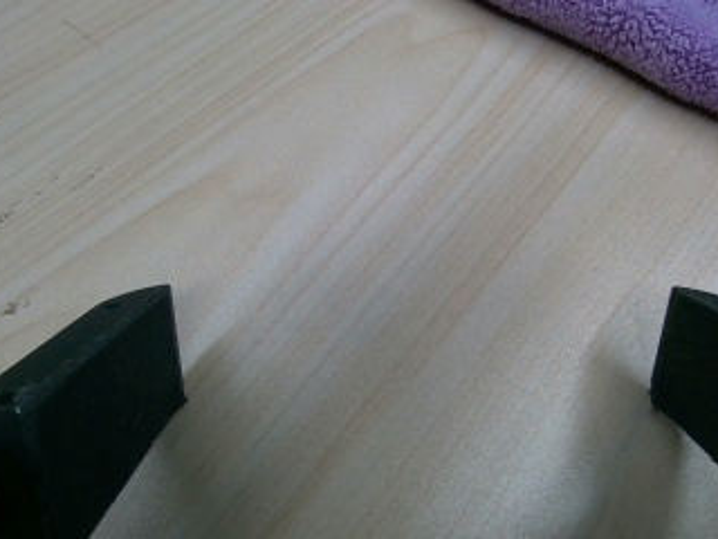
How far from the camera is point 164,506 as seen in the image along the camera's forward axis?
90mm

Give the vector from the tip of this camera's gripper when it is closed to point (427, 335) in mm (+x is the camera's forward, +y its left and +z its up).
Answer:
(-10, -2, -6)

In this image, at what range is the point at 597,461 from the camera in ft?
0.298

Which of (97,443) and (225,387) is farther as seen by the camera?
(225,387)

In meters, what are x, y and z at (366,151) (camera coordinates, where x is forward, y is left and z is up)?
(0.125, -0.002, 0.030)

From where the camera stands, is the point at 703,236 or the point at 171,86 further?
the point at 171,86

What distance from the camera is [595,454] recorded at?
0.092 m

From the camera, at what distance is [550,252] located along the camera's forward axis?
0.111 meters

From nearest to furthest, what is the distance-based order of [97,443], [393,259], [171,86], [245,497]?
[97,443] → [245,497] → [393,259] → [171,86]

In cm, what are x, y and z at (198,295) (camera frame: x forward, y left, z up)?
(10.8, 3.5, -0.6)

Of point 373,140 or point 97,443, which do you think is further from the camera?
point 373,140

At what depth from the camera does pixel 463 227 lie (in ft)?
0.376

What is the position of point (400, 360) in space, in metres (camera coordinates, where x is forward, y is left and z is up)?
(0.101, -0.009, -0.019)

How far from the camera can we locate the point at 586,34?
0.437ft

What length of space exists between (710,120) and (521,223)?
6.5 cm

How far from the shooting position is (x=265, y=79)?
0.137 meters

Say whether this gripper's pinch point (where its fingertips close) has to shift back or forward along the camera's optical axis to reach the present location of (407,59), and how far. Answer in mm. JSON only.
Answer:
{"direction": "forward", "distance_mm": 27}

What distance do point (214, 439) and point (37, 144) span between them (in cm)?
9.2

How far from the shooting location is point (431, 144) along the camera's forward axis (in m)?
0.126

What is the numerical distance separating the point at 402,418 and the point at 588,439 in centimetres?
3.6

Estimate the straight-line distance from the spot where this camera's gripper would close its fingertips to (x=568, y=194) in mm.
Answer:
47

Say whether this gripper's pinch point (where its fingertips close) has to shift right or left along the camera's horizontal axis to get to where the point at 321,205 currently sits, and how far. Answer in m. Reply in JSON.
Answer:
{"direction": "left", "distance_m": 0.022}

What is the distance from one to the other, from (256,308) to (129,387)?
3.8 cm

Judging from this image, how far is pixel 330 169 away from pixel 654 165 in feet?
0.270

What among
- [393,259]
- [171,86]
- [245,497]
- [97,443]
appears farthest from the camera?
[171,86]

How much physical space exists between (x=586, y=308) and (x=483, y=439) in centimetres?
3.7

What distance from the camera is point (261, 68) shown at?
0.140m
